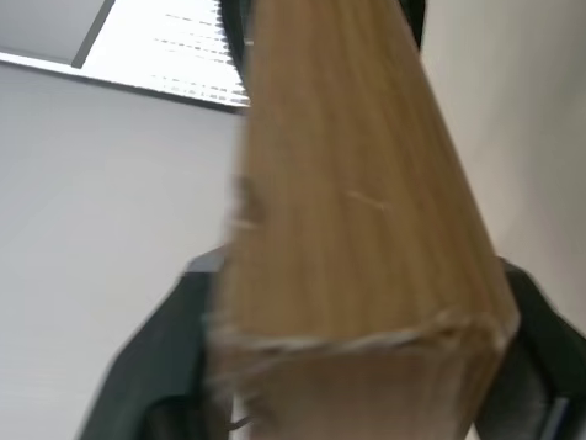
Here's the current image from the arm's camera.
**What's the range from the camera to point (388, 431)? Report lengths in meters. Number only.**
0.071

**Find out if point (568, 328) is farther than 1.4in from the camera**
yes

